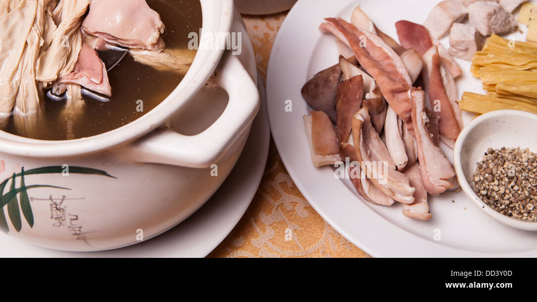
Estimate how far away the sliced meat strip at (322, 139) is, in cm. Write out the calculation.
Edges: (316, 111), (327, 165)
True size ≈ 4.0 cm
Apparent size = √((327 − 316)² + (165 − 111)²) = 55 px
Focal length ≈ 870 px
Depth = focal length × true size ÷ apparent size = 870 × 4.0 ÷ 55 = 63.3 cm
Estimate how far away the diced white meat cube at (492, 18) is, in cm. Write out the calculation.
Edges: (469, 20), (516, 21)
True size ≈ 3.8 cm
Apparent size = √((516 − 469)² + (21 − 20)²) = 47 px
Depth = focal length × true size ÷ apparent size = 870 × 3.8 ÷ 47 = 70.3 cm
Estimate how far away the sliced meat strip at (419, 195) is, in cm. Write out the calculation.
Edges: (416, 163), (426, 220)
True size ≈ 4.2 cm
Apparent size = √((426 − 416)² + (220 − 163)²) = 58 px
Depth = focal length × true size ÷ apparent size = 870 × 4.2 ÷ 58 = 63.0 cm
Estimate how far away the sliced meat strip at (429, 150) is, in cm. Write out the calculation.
Edges: (412, 88), (446, 190)
True size ≈ 7.8 cm
Apparent size = √((446 − 412)² + (190 − 88)²) = 108 px
Depth = focal length × true size ÷ apparent size = 870 × 7.8 ÷ 108 = 62.8 cm
